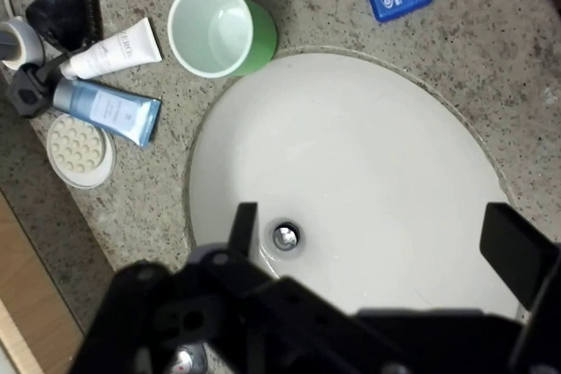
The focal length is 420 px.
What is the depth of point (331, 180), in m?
0.442
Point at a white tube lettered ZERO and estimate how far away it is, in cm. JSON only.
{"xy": [127, 50], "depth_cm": 44.0}
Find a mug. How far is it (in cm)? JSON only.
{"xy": [220, 26], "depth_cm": 40.3}
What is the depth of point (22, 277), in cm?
42.3
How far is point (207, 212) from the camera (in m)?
0.492
